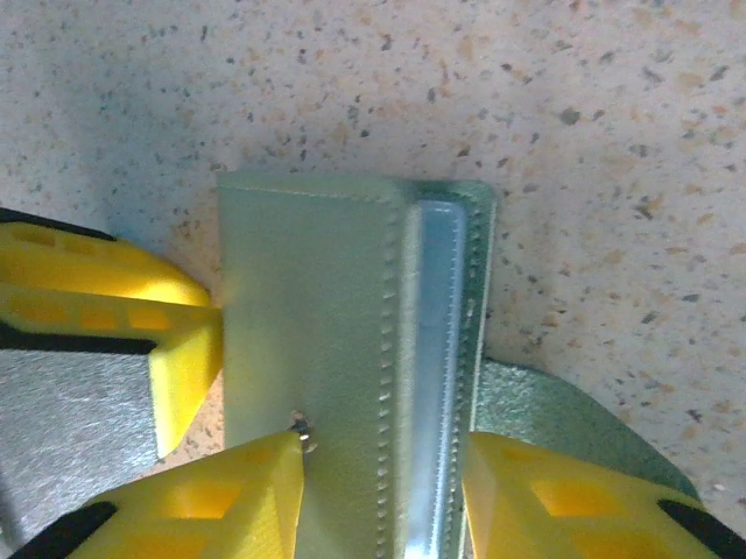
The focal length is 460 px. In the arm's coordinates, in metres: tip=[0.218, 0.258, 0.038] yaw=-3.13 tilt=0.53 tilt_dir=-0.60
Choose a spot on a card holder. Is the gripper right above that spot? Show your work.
Card holder: pixel (356, 274)
Where the gripper would land: (387, 447)
Offset right in the picture ≈ -0.008 m
Offset up in the picture ≈ 0.036 m
Picture right, in the arm's axes = (cos(yaw), sin(yaw)) = (cos(-3.13), sin(-3.13)) = (-1.000, -0.012)
Picture up, in the arm's axes = (-sin(yaw), cos(yaw)) = (0.012, -1.000)
Move = offset right · picture right + offset up · picture up = -0.008 · (-1.000, -0.012) + 0.036 · (0.012, -1.000) = (0.008, -0.036) m
New position = tip + move = (0.218, 0.258) + (0.008, -0.036) = (0.226, 0.222) m
Distance to move = √(0.008² + (-0.036)²) = 0.037 m
Lined up (within 0.02 m)? 0.037 ≥ 0.02, so no
